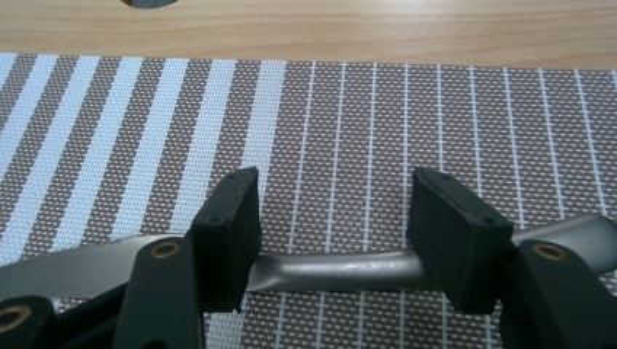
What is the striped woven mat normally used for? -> It is normally laid on a table to protect the surface under dishes and cutlery.
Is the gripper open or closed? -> The gripper is open, with a gap between its fingers.
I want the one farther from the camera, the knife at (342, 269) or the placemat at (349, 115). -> the placemat
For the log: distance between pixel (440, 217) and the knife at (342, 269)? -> 38 millimetres
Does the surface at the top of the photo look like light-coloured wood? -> Yes, it does.
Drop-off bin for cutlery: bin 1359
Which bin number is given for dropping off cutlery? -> Bin 1359
